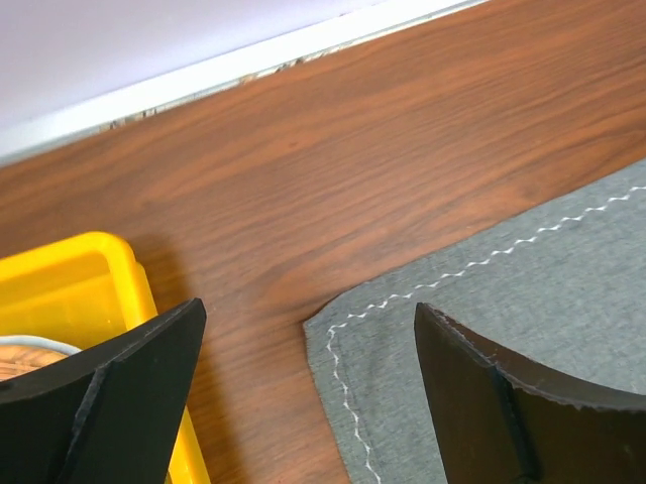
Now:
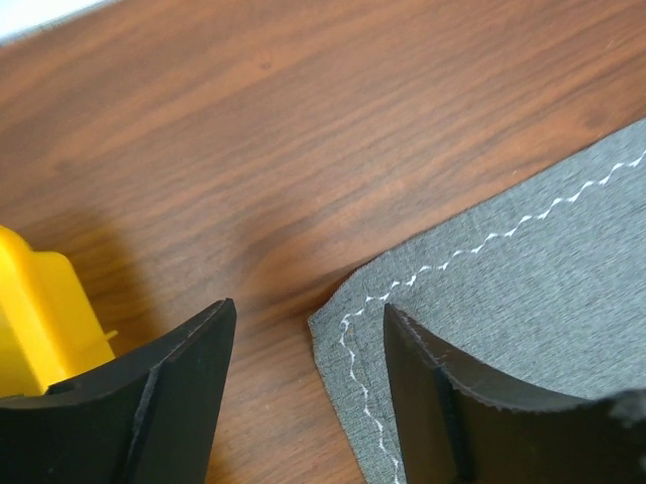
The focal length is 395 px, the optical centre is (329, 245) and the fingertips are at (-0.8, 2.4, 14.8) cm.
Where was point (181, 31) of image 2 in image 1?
[237, 119]
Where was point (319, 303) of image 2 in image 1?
[312, 314]
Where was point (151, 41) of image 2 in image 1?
[217, 125]
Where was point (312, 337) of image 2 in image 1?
[306, 340]
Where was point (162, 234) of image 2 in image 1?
[209, 255]
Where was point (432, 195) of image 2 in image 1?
[406, 239]
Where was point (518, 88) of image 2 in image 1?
[471, 167]
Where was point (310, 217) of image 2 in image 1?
[316, 250]
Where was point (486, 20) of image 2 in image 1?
[448, 121]
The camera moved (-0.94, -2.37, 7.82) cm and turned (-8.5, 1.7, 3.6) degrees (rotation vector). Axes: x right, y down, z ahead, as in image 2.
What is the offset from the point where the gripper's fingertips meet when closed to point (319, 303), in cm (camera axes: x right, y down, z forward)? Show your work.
Match in image 1: (312, 314)
Lens distortion: small
Without the rotation = (312, 314) rotated by (8.5, -1.7, -3.6) degrees = (303, 256)
Shift in y = 256 - 303 = -47 px
Pixels from centre = 256 - 245 = 11 px
Depth = (focal length * move down - pixels from centre * move ahead) / shift = (395 * (-2.37) - 11 * 7.82) / (-47) = (-936.15 - 86.02) / (-47) = -1022.17 / (-47) = 21.7 cm
Right of the camera = (x - centre x) * depth / focal length = (319 - 329) * 21.7 / 395 = -0.5 cm
Down from the camera = (y - centre y) * depth / focal length = (303 - 245) * 21.7 / 395 = 3.2 cm
Offset = (right, down, depth) - fingertips = (-0.5, 3.2, 21.7) - (-0.8, 2.4, 14.8) = (0.3, 0.8, 6.9) cm
Between the fingers? no
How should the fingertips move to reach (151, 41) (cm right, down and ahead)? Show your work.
Match in image 1: (217, 125)
Lens distortion: small
Without the rotation = (217, 125) rotated by (8.5, -1.7, -3.6) degrees = (188, 64)
Shift in x = 188 - 151 = 37 px
Pixels from centre = 188 - 329 = -141 px
Depth = (focal length * move right - pixels from centre * move ahead) / shift = (395 * (-0.94) - (-141) * 7.82) / 37 = (-371.3 - (-1102.62)) / 37 = 731.32 / 37 = 19.8 cm
Right of the camera ~ -9.0 cm
Down from the camera ~ -10.4 cm
Offset = (right, down, depth) - fingertips = (-9.0, -10.4, 19.8) - (-0.8, 2.4, 14.8) = (-8.2, -12.8, 5.0) cm
Between the fingers? no
